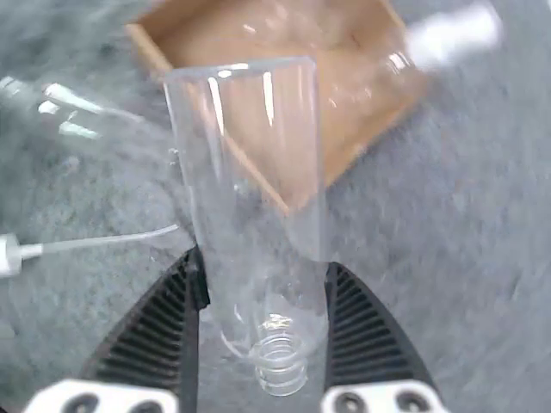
Query: In this image, which is closer: the surface at <405, 392> or the surface at <76, 303>?
Result: surface at <405, 392>
Query: When you look at this photo, can you tell me which of the two, the surface at <374, 322> or the surface at <55, 335>, is positioned farther away from the camera that took it?
Result: surface at <55, 335>
Query: How far does the surface at <490, 292> lie from the point of view of this shot (cm)? Number only.
Result: 35.9
Query: From the surface at <55, 335>, how far is the surface at <374, 322> (cm)? Number only.
Result: 25.5
Query: Tell me whether the surface at <10, 27> is closer to the camera than the surface at <374, 58>. True or false?
Result: true
Query: Length of the straight line joining the surface at <490, 292> and the surface at <10, 27> (cm)? Number only.
Result: 44.8
